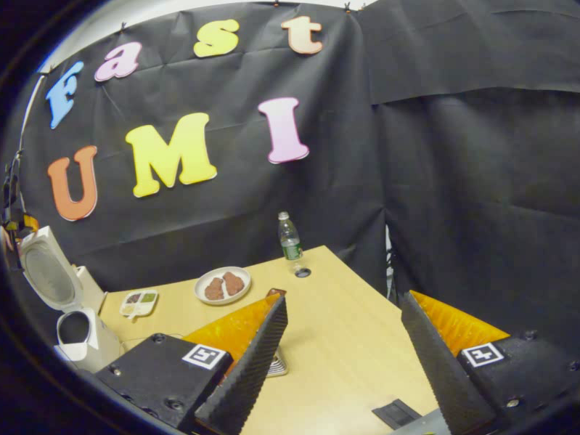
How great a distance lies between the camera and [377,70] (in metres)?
0.874

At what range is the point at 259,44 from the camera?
0.804 meters

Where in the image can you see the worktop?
[340,348]

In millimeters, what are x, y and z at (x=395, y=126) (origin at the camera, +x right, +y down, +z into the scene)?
(462, -470, 905)

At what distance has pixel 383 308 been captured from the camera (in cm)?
50.7

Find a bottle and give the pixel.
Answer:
[289, 238]

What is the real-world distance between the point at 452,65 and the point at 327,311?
1.026 metres

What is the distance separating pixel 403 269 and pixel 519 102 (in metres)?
1.055

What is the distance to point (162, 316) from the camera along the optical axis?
0.615 meters

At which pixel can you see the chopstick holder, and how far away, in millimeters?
[277,364], 364 millimeters

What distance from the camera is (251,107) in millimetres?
880

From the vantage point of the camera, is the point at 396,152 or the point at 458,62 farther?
the point at 396,152

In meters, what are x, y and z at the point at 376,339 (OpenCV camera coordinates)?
(0.170, 0.306, 0.420)

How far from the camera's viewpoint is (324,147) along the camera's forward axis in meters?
0.995

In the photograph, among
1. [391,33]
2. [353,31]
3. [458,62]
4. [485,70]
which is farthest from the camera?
[353,31]

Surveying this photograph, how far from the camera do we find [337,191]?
1.051 metres

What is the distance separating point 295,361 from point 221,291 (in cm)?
38.0

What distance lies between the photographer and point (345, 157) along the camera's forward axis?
1025 millimetres

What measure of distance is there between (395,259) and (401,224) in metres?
0.258

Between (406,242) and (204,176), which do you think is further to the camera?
(406,242)
